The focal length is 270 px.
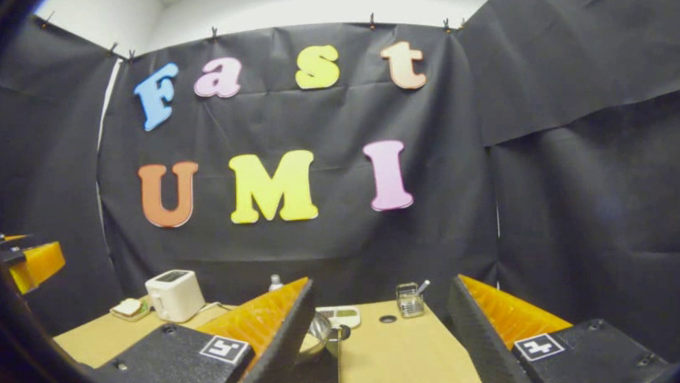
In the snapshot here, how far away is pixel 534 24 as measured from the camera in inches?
21.93

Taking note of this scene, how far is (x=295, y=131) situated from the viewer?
110.5 cm

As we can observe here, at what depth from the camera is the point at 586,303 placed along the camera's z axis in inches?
18.32

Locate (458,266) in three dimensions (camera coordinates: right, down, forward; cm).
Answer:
(48.2, 36.5, 100.8)

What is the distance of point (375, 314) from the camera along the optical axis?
2.603 feet

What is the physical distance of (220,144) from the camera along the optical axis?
1.08 meters

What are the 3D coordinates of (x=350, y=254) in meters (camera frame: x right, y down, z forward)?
(0.035, 0.284, 1.040)

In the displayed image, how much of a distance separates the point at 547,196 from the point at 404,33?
1.12 meters

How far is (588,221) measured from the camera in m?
0.50

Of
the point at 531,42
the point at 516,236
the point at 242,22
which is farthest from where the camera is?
the point at 242,22

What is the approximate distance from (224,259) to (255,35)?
1.23 m

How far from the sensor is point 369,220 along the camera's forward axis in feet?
3.42

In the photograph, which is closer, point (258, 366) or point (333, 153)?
point (258, 366)

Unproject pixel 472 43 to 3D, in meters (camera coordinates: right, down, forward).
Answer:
(0.597, -0.787, 0.968)

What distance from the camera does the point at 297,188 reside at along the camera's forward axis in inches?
42.64

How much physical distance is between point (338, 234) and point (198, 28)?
164.2cm

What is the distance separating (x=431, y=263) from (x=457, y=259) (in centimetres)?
11.2

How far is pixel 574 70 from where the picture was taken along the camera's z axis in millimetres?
465

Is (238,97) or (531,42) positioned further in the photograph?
(238,97)

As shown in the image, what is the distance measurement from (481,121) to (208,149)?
1.21m

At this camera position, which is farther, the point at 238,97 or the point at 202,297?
the point at 238,97

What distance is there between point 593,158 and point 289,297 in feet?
2.59

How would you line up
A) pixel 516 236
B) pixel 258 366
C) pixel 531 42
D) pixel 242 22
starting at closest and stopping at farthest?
pixel 258 366, pixel 531 42, pixel 516 236, pixel 242 22
